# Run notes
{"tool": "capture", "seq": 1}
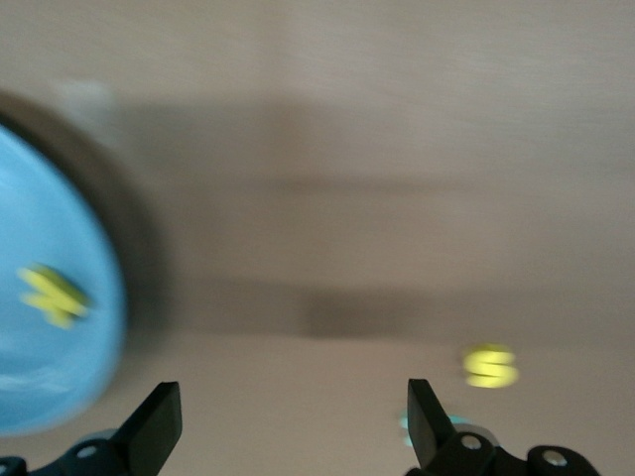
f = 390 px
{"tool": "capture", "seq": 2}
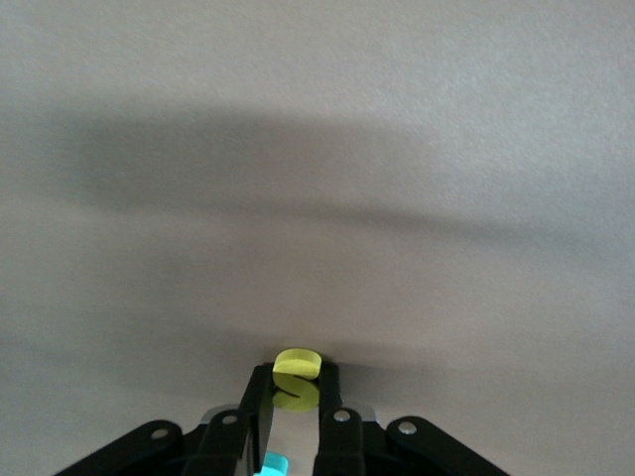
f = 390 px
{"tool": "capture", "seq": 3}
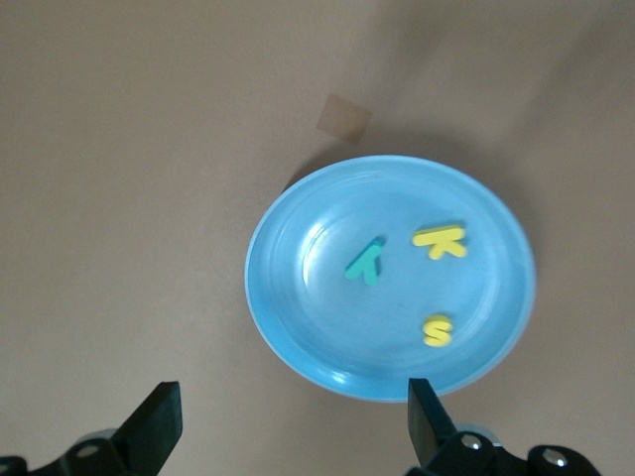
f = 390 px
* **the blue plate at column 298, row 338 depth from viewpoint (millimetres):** 304
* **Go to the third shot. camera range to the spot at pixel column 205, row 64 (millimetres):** 244
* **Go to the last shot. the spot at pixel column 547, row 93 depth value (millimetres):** 223
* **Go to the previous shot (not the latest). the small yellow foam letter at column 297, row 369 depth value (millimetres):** 146
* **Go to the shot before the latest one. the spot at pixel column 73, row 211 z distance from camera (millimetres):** 143
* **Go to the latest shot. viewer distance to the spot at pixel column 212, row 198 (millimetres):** 282
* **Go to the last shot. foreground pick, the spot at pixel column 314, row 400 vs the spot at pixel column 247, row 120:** spot at pixel column 247, row 120
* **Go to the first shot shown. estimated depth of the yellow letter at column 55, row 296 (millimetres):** 210
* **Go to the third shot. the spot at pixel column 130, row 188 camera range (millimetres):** 289
